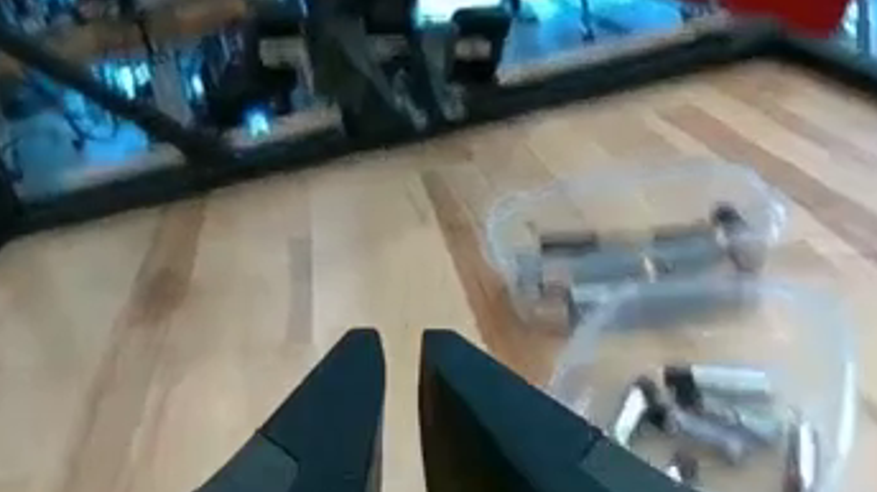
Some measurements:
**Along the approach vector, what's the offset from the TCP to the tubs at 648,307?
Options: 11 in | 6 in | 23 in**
11 in

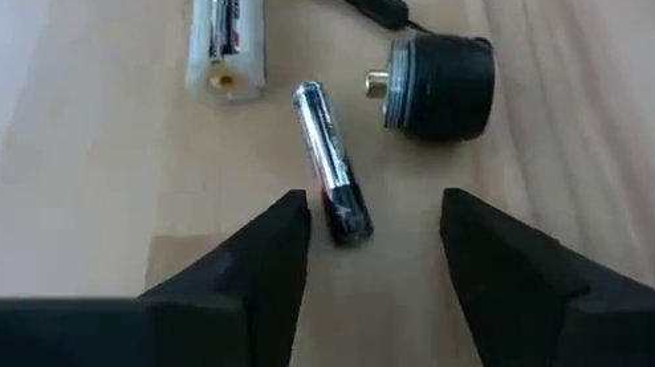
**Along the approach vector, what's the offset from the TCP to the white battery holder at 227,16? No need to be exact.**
1 in

